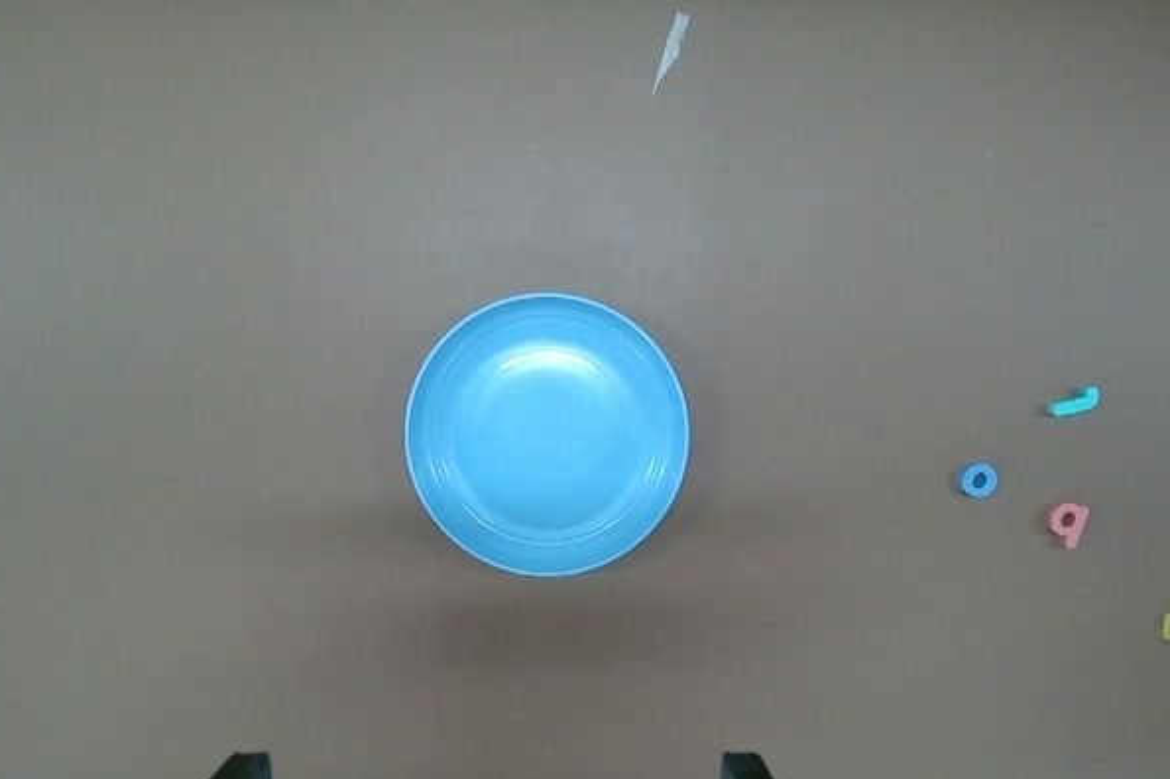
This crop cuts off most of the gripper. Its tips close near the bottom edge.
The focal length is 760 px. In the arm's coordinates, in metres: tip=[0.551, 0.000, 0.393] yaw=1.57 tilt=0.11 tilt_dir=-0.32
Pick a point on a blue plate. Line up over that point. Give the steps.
Blue plate: at (547, 421)
Spot straight below the gripper: (551, 460)
Error right in the picture ~ -0.002 m
Error up in the picture ~ 0.028 m
Picture right, in the arm's axes = (cos(yaw), sin(yaw)) = (cos(1.57), sin(1.57)) = (0.001, 1.000)
Picture up, in the arm's axes = (-sin(yaw), cos(yaw)) = (-1.000, 0.001)
Move = error right * picture right + error up * picture up = -0.002 * (0.001, 1.000) + 0.028 * (-1.000, 0.001) = (-0.028, -0.002) m
New position = tip + move = (0.551, 0.000) + (-0.028, -0.002) = (0.523, -0.002) m
Distance to move = sqrt((-0.028)**2 + (-0.002)**2) = 0.028 m
Already lined up (within 0.02 m)? 0.028 >= 0.02, so no
